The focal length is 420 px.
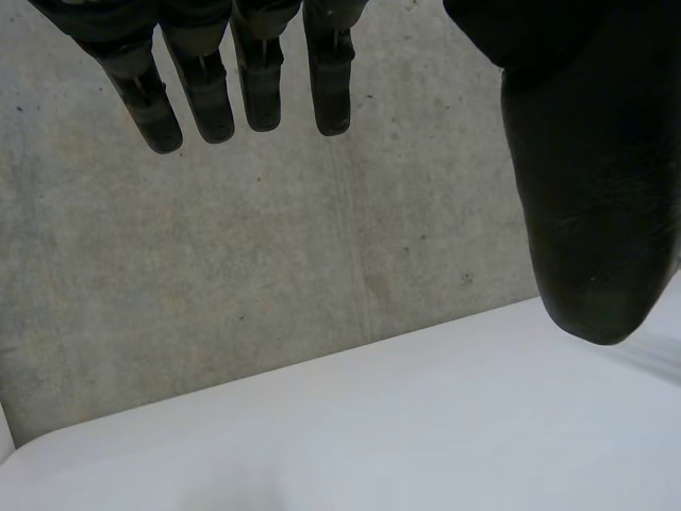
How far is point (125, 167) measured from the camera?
2.051 ft

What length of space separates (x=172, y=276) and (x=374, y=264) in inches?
13.23

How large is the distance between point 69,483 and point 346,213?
1.734ft

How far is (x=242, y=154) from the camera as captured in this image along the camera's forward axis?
2.192 feet

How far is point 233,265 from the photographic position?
2.235 feet

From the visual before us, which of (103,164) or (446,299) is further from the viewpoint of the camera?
(446,299)

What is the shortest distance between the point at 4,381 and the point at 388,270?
0.621 meters

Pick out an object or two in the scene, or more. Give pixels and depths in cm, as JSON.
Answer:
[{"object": "wall", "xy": [234, 257], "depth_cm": 68.0}]

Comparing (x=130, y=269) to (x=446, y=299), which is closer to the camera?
(x=130, y=269)

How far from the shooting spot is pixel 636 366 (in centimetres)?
55.3

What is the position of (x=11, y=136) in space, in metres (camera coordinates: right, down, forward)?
(-0.466, -0.173, 0.584)

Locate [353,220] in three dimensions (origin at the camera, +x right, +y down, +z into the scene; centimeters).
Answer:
(2.1, -6.6, 72.8)

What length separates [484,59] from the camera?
0.762 metres

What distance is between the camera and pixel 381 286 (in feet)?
2.471

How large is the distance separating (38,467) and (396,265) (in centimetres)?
59.4

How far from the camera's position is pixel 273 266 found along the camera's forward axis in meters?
0.699

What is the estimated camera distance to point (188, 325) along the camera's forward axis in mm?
672
